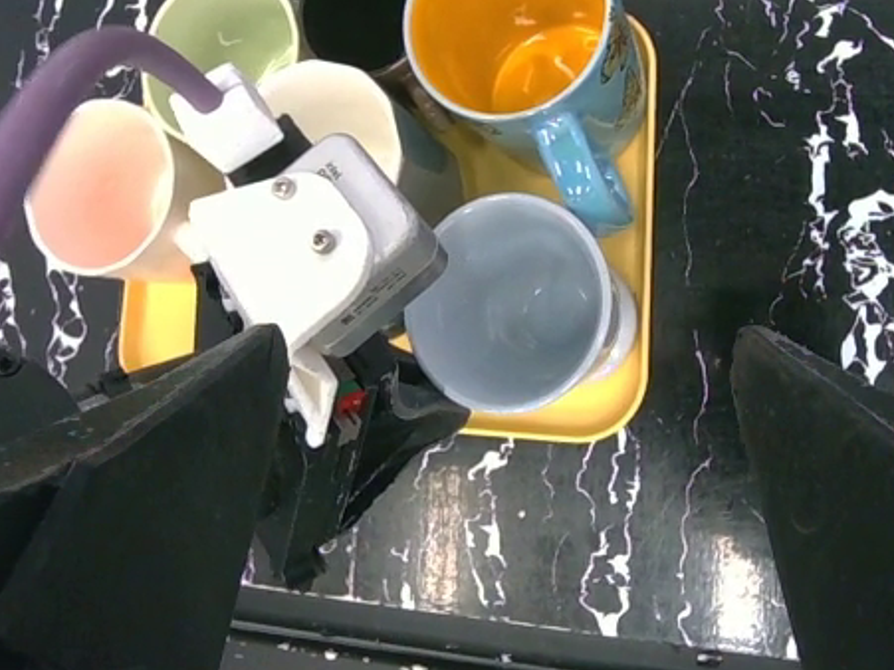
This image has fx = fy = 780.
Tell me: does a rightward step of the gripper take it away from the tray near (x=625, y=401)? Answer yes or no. no
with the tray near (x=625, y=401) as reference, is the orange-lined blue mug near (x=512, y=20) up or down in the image up
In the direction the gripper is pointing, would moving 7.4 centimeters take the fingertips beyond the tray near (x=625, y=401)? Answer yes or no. no
